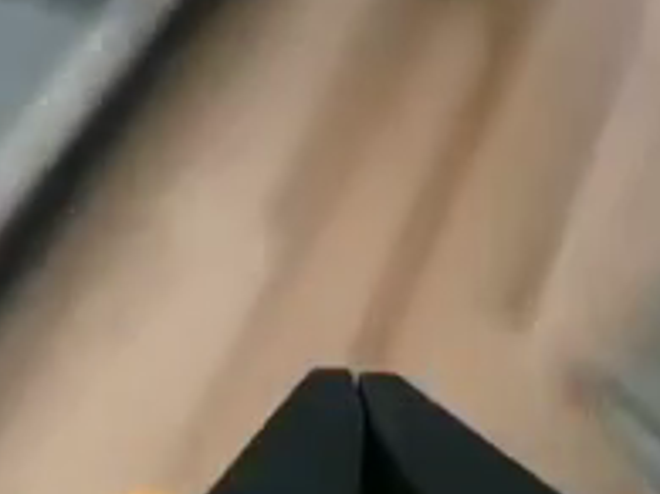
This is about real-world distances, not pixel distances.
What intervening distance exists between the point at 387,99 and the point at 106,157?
124 mm

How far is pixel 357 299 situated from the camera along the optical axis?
1.375 feet

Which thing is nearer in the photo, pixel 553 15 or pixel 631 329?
pixel 631 329

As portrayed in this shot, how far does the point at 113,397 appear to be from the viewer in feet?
1.290

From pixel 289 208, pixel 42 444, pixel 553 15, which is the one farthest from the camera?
pixel 553 15

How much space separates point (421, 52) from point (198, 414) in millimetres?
202

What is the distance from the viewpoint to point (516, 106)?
0.478 m

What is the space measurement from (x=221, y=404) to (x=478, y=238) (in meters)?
0.122

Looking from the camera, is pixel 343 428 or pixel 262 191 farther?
pixel 262 191

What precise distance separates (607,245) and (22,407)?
23.1cm

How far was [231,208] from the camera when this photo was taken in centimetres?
44.4

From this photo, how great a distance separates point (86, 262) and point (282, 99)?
0.115m

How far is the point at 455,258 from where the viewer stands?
431 millimetres

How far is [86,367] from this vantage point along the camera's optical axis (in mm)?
400

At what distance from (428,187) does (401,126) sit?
34 mm

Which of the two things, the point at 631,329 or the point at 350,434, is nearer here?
the point at 350,434

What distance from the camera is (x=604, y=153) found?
46.2cm

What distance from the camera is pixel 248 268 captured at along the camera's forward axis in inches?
16.81

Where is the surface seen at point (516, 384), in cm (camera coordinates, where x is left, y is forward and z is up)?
(-6.6, 40.0, -4.9)

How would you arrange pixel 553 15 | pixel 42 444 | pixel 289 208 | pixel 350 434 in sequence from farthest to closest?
pixel 553 15
pixel 289 208
pixel 42 444
pixel 350 434

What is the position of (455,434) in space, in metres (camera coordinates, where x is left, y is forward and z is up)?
(-0.010, 0.090, -0.015)

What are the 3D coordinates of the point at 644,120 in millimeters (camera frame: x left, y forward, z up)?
(-133, 474, 54)

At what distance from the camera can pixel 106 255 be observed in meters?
0.429
